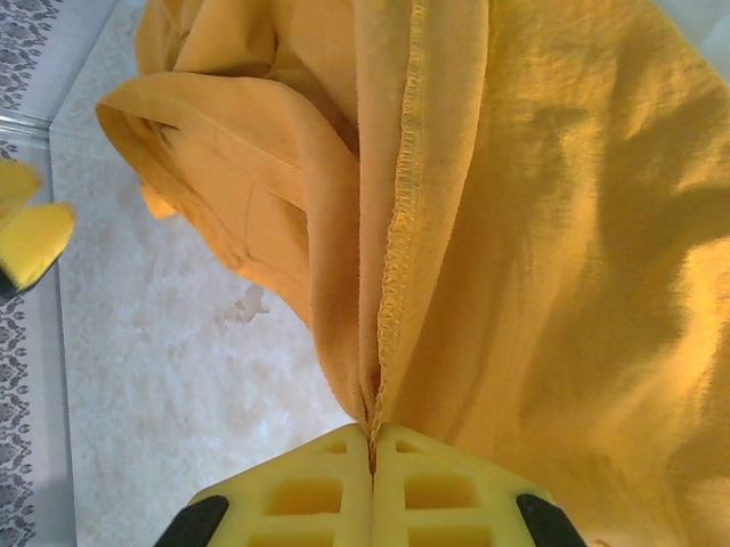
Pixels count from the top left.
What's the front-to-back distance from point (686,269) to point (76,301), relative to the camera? Just about 19.3 inches.
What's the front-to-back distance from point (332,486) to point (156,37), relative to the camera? Just about 13.3 inches.
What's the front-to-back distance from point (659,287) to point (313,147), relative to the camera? Just about 1.9 inches.
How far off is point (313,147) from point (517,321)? ~4.7 inches
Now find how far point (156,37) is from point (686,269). Roughly 17.8 inches in a straight line.
